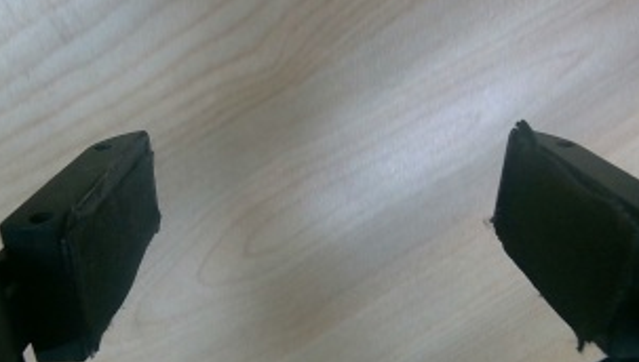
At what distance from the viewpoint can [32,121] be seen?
155 millimetres

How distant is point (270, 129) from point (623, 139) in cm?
14.2

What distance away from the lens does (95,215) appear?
0.246 feet

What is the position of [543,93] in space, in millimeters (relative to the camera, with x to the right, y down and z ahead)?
(87, -34, 180)

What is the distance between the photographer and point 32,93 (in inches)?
6.01

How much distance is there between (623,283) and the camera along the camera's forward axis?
7.2 cm

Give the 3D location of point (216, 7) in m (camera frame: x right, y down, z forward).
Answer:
(-0.036, -0.061, 0.156)

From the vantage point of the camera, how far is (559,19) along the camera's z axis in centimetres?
17.5

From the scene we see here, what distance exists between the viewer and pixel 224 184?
16.9 cm

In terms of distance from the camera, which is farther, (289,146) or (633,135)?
(633,135)

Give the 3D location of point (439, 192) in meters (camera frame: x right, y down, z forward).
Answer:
(0.047, 0.004, 0.182)

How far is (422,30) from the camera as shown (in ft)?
0.553

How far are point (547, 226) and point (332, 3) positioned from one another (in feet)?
0.360

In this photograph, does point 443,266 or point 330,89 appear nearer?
point 330,89

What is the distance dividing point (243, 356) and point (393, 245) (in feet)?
0.246

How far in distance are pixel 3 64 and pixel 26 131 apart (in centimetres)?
2.4

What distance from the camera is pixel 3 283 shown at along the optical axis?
68 millimetres

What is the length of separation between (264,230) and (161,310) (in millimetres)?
51

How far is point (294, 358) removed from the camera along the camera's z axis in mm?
188

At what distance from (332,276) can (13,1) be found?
0.151 meters
